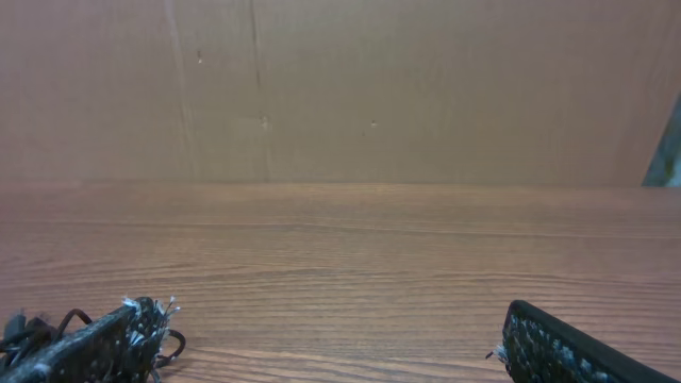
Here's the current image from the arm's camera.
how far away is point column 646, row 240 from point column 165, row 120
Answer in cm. 75.0
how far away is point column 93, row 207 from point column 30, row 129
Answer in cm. 24.2
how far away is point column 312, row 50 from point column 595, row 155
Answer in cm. 49.7
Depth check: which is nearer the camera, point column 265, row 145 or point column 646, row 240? point column 646, row 240
